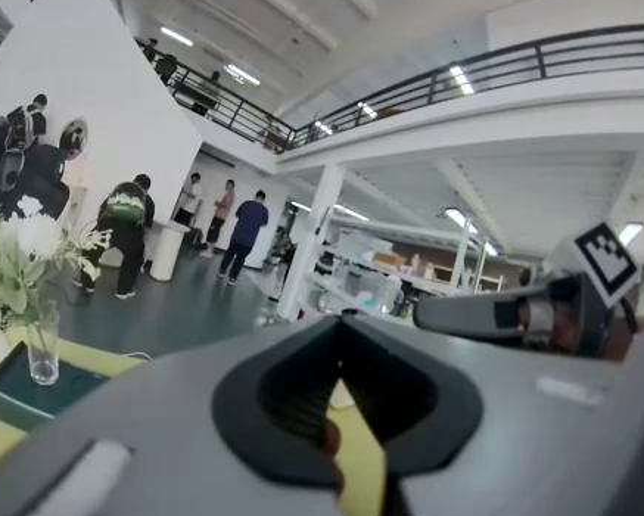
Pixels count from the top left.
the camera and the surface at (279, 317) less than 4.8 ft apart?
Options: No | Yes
No

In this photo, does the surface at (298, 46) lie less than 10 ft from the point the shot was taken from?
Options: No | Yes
No

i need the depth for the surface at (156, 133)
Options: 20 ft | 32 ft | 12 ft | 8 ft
8 ft

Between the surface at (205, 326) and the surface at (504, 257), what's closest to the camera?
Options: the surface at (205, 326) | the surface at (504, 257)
the surface at (205, 326)

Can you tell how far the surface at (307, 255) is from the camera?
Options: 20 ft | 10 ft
10 ft

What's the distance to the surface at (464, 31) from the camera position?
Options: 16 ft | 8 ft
8 ft

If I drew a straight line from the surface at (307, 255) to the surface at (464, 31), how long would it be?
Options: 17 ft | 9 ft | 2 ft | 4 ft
17 ft

